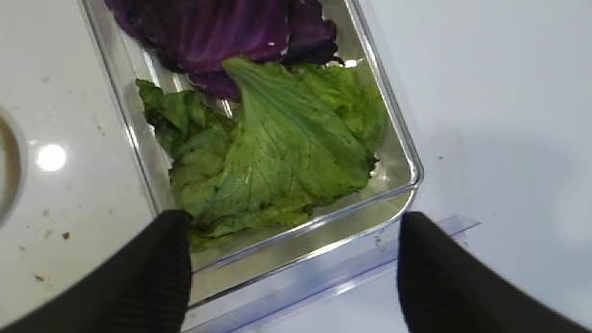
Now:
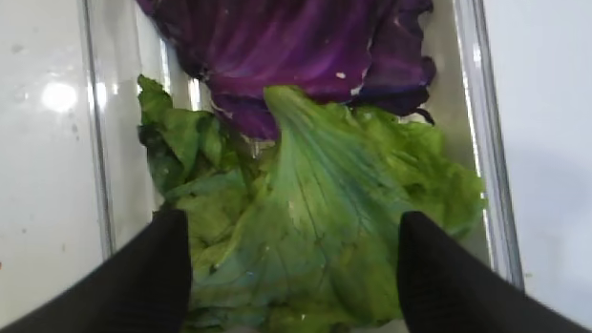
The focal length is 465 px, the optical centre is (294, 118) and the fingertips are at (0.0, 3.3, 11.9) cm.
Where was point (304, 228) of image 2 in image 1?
[271, 150]
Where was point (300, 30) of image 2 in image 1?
[237, 19]
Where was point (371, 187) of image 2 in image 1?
[309, 112]
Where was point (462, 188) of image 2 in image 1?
[369, 99]
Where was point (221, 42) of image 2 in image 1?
[187, 40]
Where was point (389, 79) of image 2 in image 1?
[306, 40]
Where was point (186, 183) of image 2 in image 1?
[186, 142]
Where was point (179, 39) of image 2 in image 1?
[158, 46]
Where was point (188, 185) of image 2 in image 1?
[188, 143]
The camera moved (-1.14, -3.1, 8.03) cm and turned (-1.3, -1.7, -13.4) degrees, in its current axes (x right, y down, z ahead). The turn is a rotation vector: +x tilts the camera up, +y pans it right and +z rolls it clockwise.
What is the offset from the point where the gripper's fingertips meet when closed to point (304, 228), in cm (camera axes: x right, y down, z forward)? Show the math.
In image 1: (271, 150)
Lens distortion: small
Corrected for the turn = (271, 150) rotated by (1.3, 1.7, 13.4) degrees = (279, 135)
Disparity in y = 135 - 228 = -93 px
Pixels from centre = 135 - 118 = 17 px
Depth = (focal length * move down - pixels from centre * move ahead) / disparity = (465 * (-3.1) - 17 * 8.03) / (-93) = (-1441.5 - 136.51) / (-93) = -1578.01 / (-93) = 17.0 cm
Right of the camera = (x - centre x) * depth / focal length = (304 - 294) * 17.0 / 465 = 0.4 cm
Down from the camera = (y - centre y) * depth / focal length = (228 - 118) * 17.0 / 465 = 4.0 cm
Offset = (right, down, depth) - fingertips = (0.4, 4.0, 17.0) - (0.0, 3.3, 11.9) = (0.4, 0.7, 5.1) cm
Would closing now pinch that exact spot? no
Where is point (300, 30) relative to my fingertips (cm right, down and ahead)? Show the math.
In image 1: (237, 19)
Lens distortion: small
Corrected for the turn = (237, 19) rotated by (1.3, 1.7, 13.4) degrees = (276, -1)
Disparity in y = -1 - 30 = -31 px
Pixels from centre = -1 - 118 = -119 px
Depth = (focal length * move down - pixels from centre * move ahead) / disparity = (465 * (-3.1) - (-119) * 8.03) / (-31) = (-1441.5 - (-955.57)) / (-31) = -485.93 / (-31) = 15.7 cm
Right of the camera = (x - centre x) * depth / focal length = (300 - 294) * 15.7 / 465 = 0.2 cm
Down from the camera = (y - centre y) * depth / focal length = (30 - 118) * 15.7 / 465 = -3.0 cm
Offset = (right, down, depth) - fingertips = (0.2, -3.0, 15.7) - (0.0, 3.3, 11.9) = (0.2, -6.3, 3.8) cm
Would closing now pinch that exact spot? no
